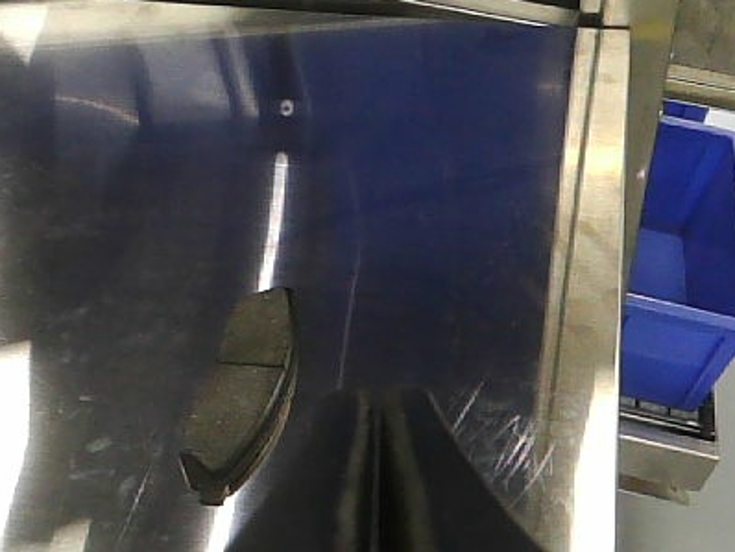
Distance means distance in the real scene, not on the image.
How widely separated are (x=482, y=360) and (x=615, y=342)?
62mm

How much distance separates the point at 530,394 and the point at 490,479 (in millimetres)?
47

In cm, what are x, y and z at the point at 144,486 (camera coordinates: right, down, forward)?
(-9.1, 8.6, 38.0)

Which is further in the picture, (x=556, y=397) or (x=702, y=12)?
(x=702, y=12)

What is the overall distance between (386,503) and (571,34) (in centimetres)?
56.0

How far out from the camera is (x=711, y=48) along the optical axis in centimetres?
66.7

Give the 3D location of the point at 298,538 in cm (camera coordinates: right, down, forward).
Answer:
(-0.6, 2.3, 8.2)

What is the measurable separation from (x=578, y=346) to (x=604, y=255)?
0.208 ft

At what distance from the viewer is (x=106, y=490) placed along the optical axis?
0.38 m

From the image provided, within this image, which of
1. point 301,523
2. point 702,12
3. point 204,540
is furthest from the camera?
point 702,12

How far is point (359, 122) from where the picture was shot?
0.56m

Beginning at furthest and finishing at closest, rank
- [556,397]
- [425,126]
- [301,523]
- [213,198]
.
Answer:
[425,126] > [213,198] > [556,397] > [301,523]

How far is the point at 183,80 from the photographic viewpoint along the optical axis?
0.60 metres

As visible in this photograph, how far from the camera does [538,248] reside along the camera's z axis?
18.39 inches

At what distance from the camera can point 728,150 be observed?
4.212ft

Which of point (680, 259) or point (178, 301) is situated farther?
point (680, 259)

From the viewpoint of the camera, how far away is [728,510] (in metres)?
1.24

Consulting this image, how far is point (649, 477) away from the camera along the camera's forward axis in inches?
45.41

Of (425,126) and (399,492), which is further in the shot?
(425,126)

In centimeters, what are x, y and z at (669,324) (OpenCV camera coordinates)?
(34.4, 5.4, 104.5)

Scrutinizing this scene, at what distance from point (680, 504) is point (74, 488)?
1036 mm

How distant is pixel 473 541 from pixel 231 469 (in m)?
0.30

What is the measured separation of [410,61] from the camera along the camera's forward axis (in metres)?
0.60
